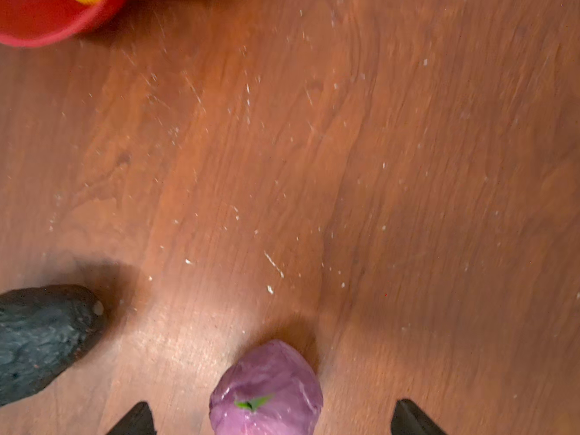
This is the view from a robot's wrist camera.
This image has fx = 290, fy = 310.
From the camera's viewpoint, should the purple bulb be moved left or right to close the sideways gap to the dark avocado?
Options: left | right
left

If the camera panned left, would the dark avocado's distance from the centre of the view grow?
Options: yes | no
no

